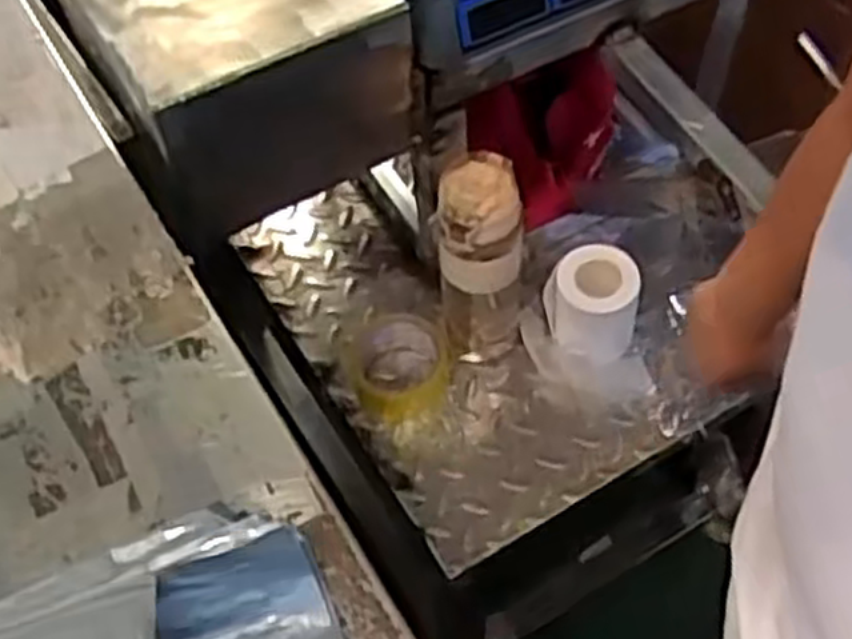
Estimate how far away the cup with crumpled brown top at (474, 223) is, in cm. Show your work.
Edges: (476, 152), (483, 296)
Real span ~ 12.5 cm
Span in pixels = sqrt((483 - 476)**2 + (296 - 152)**2) = 144 px
Focal length ~ 990 px
Depth = focal length * real span / span in pixels = 990 * 12.5 / 144 = 85.9 cm
